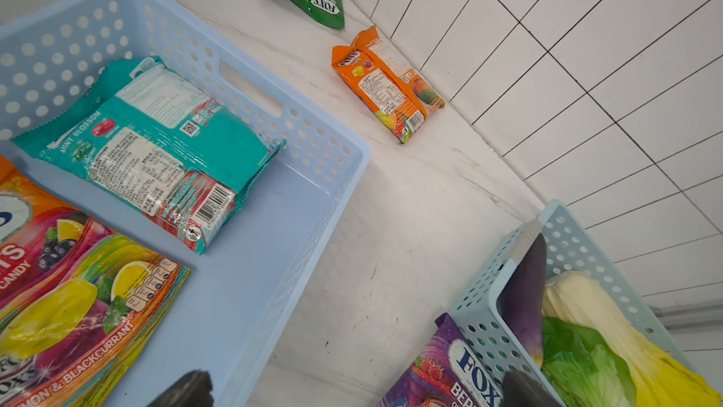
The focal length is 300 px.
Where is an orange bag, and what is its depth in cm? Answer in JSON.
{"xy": [372, 67], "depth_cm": 43.4}
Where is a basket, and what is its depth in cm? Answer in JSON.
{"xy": [14, 76], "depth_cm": 21.2}
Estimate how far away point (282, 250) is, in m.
0.30
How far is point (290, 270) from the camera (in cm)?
29.1
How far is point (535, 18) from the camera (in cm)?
42.6
